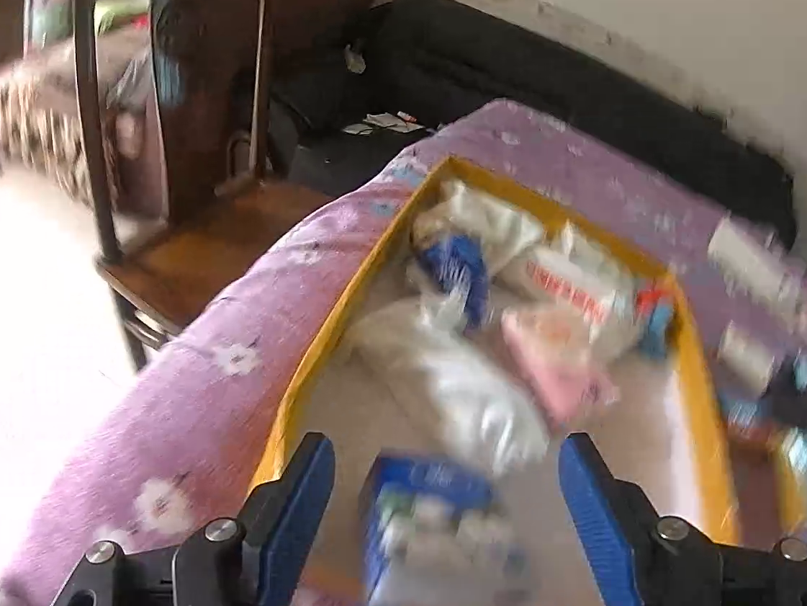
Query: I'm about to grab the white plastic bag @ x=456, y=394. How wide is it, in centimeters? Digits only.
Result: 4.7
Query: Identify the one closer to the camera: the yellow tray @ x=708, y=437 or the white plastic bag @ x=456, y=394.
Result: white plastic bag
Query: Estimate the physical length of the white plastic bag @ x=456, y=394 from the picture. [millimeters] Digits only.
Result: 100
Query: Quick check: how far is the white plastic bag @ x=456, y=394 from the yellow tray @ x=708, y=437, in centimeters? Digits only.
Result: 16.7
